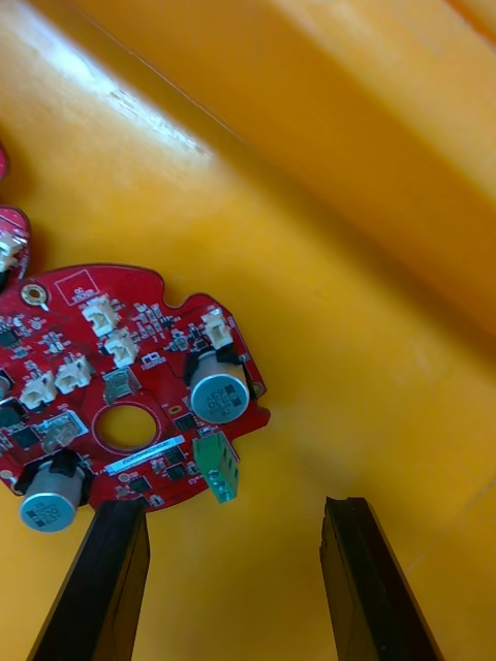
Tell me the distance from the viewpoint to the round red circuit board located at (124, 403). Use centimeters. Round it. 12 centimetres
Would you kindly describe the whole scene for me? A red circuit board with a hole in it, white connectors, silver cylindrical parts and a green terminal block lies on a smooth yellow-orange surface. Parts of more red items are visible at the left edge, and a raised yellow-orange side runs across the upper right. Two dark gripper fingers reach in from the bottom.
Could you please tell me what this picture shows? It shows a red circuit board with electronic parts on it, lying on a yellow-orange surface in front of two dark gripper fingers.
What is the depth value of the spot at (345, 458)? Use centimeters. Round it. 14 centimetres
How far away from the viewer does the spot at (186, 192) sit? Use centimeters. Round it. 12 centimetres
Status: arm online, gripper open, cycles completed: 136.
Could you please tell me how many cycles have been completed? 136 cycles.
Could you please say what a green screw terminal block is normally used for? Connecting electrical wires.
